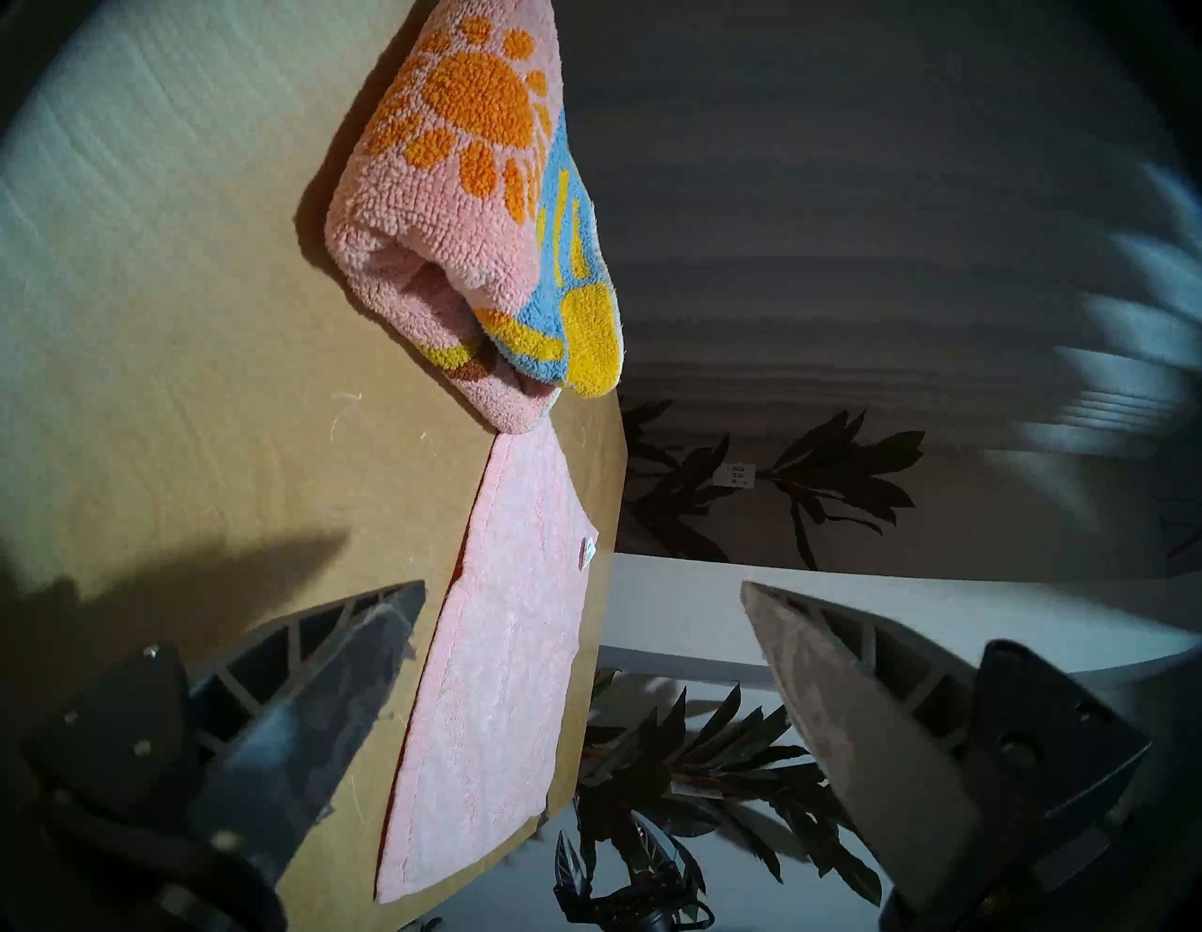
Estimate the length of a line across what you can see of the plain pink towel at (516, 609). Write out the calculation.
Real size: about 33.0 cm
Opposite edges: (450, 875), (558, 443)
Size in pixels = sqrt((558 - 450)^2 + (875 - 443)^2) = 445 px
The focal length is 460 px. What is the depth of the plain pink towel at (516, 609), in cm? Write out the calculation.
Distance = focal length * real size / size in pixels = 460 * 33.0 / 445 = 34.1 cm
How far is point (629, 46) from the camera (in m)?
0.692
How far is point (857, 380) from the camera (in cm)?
131.2
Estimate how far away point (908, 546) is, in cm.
141.5
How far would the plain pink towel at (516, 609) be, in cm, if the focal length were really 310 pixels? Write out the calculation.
Distance = focal length * real size / size in pixels = 310 * 33.0 / 445 = 23.0 cm
